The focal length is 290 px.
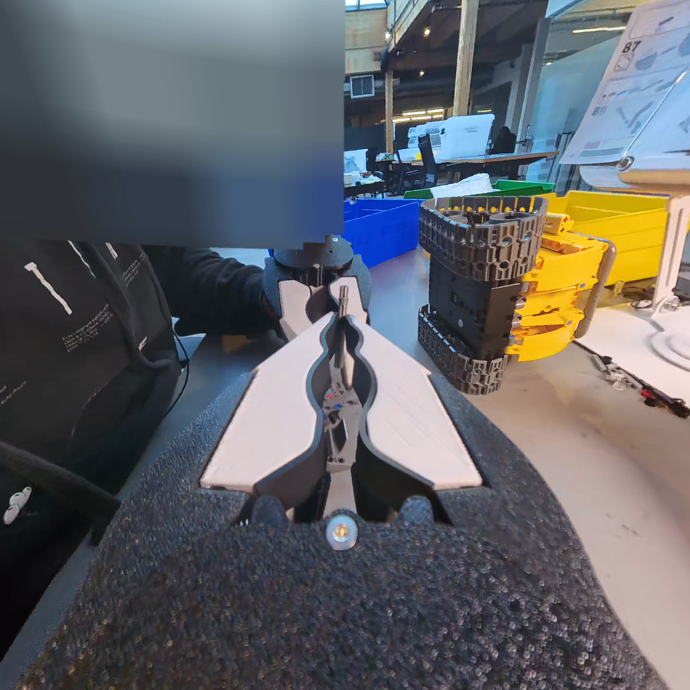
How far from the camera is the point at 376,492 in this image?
0.07 m

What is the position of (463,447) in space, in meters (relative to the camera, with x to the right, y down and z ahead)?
(0.029, 0.025, 0.071)

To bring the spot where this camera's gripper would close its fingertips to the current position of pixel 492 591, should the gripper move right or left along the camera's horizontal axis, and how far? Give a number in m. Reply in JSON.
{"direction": "right", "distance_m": 0.023}

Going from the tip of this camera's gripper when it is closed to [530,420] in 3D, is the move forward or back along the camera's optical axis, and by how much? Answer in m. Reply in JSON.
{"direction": "forward", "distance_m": 0.081}

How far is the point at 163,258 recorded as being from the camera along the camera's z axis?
1.137 ft

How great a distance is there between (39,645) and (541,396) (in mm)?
360

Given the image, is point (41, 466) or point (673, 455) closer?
point (41, 466)

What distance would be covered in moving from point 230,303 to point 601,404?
38.5cm

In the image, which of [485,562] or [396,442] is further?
[396,442]

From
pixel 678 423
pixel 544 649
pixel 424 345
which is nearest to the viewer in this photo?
pixel 544 649

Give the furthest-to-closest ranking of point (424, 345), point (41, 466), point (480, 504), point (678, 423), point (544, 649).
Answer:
1. point (424, 345)
2. point (678, 423)
3. point (41, 466)
4. point (480, 504)
5. point (544, 649)

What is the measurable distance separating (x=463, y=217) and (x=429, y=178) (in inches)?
145.58

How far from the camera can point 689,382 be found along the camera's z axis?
0.25 m

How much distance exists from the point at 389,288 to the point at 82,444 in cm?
42.9

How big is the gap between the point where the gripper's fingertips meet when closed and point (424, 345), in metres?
0.20

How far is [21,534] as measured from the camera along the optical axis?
160 mm

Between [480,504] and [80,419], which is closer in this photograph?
[480,504]

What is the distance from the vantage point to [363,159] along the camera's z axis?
2.71 metres

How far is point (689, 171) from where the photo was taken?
0.21 metres

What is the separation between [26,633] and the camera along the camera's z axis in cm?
15.1

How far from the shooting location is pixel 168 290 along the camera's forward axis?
0.36m

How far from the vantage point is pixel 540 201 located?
0.23 m

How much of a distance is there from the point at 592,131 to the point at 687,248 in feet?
1.33

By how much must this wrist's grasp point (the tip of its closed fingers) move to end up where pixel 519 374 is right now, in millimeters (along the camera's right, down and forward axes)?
(170, 43, 129)

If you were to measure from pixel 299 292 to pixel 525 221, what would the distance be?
164 millimetres

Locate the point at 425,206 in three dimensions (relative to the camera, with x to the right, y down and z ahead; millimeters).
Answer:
(73, -126, 263)

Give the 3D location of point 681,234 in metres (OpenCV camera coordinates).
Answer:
(0.322, -0.106, 0.277)
